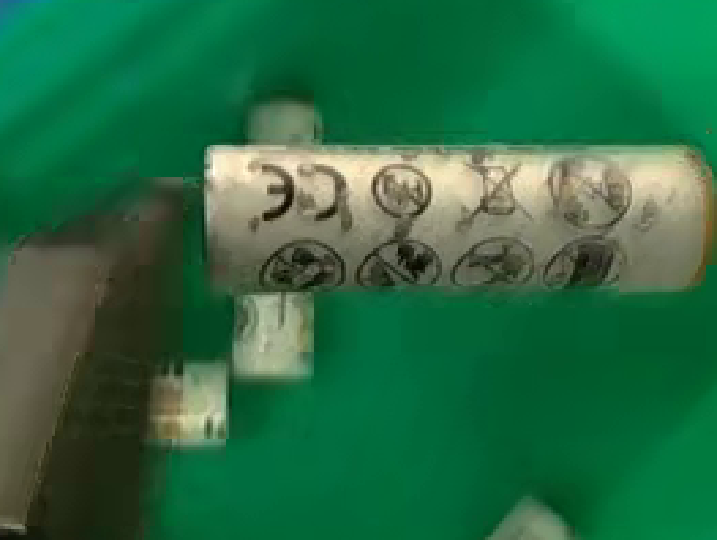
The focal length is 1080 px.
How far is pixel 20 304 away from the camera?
71mm

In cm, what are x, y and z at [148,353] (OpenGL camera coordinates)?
(-1.6, -0.6, -8.0)

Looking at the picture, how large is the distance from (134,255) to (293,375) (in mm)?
111

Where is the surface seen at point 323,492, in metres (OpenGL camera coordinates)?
(-0.006, -0.038, -0.193)

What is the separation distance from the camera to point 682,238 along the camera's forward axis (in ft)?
0.346

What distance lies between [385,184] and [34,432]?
1.89 inches

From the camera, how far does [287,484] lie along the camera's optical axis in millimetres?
192

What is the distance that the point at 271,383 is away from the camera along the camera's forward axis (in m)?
0.194

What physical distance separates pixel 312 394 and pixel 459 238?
0.096 metres

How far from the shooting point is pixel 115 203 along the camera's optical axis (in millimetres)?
90

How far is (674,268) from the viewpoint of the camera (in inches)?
4.21

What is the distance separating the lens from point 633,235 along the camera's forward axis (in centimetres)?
10.5

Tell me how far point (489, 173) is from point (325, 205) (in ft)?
0.052

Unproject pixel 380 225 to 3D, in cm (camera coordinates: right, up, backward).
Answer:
(0.2, 0.4, -10.3)

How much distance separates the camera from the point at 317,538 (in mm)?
192

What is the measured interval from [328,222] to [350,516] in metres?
0.102

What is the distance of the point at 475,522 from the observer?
19.5 cm

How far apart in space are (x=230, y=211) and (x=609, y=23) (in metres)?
0.125

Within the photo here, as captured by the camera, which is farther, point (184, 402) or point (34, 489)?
point (184, 402)
